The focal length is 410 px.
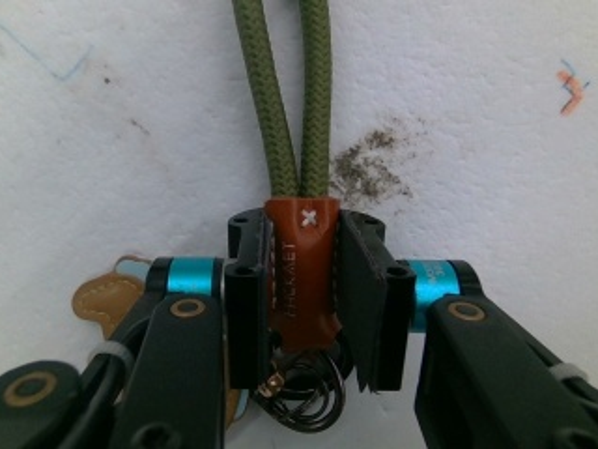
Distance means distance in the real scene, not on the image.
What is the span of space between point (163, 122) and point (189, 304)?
0.062 meters

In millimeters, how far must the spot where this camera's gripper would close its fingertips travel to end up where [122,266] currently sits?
51

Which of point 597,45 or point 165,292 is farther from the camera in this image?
point 597,45

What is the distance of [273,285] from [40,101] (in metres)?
0.087

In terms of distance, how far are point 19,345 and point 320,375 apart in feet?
0.307

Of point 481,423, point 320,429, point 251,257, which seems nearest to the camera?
point 481,423

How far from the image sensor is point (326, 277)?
91mm

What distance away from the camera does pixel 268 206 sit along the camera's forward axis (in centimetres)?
8.9

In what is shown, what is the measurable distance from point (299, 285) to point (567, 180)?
8.1 centimetres

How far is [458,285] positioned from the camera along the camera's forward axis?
7.9 centimetres

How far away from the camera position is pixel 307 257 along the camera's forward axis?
0.290 ft

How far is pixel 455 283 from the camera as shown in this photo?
0.260 ft

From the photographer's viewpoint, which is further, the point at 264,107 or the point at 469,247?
the point at 469,247

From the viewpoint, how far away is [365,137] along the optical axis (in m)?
0.113

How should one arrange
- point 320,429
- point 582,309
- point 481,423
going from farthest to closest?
point 582,309, point 320,429, point 481,423

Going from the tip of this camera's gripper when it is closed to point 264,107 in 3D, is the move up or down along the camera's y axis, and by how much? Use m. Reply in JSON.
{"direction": "up", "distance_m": 0.033}

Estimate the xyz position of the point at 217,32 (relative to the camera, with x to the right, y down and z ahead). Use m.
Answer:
(-0.022, -0.052, 0.109)

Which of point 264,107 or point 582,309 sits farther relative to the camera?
point 582,309

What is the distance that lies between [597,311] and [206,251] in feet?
0.366

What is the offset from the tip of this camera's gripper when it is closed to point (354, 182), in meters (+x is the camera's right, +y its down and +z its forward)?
(0.016, -0.019, 0.001)

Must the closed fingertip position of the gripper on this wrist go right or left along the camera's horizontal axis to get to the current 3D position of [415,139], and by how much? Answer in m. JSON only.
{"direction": "right", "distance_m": 0.032}

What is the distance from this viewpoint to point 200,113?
111 mm

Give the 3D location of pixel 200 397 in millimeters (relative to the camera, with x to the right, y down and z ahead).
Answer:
(-13, 22, 51)

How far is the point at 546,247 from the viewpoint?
118mm

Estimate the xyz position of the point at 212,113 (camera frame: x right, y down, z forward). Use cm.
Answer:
(-2.4, -3.1, 11.1)

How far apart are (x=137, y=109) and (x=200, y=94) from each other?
19mm

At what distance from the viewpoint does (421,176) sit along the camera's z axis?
115 millimetres
